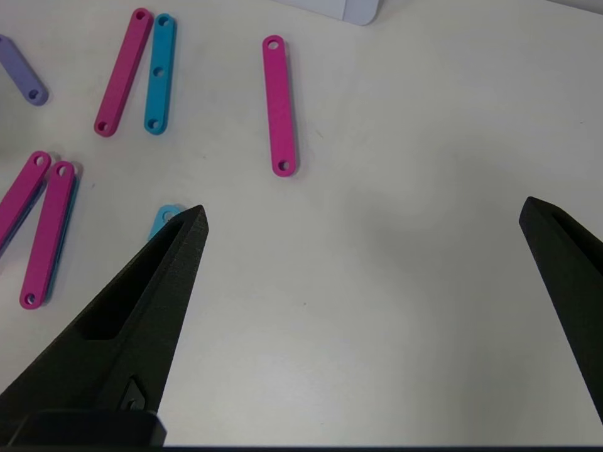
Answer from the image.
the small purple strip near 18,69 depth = 40.6 centimetres
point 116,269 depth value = 36.4 centimetres
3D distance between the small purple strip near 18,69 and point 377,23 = 33.9 centimetres
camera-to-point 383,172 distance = 34.5 centimetres
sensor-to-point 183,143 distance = 37.7 centimetres
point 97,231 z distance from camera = 37.3 centimetres
